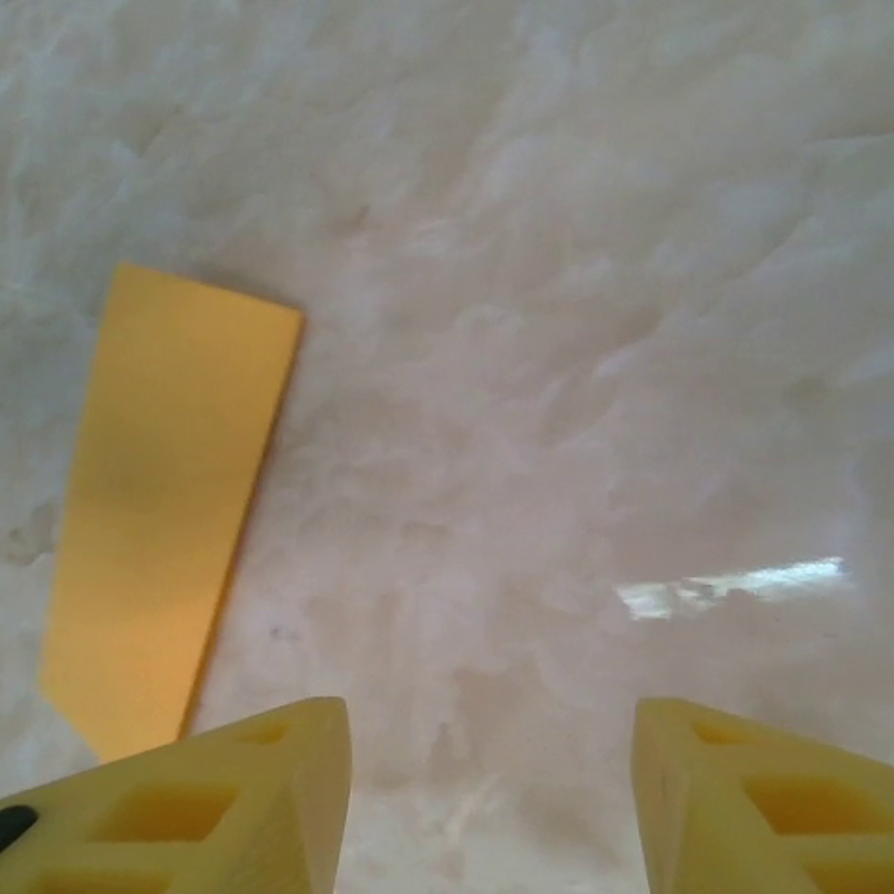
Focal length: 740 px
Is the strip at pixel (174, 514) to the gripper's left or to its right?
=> Left
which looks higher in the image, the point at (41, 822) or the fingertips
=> The fingertips
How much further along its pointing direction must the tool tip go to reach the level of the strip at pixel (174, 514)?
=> Around 7.0 in
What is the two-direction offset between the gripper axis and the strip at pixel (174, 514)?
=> 4.8 in to the left; 2.8 in down
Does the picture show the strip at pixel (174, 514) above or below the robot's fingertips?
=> Above
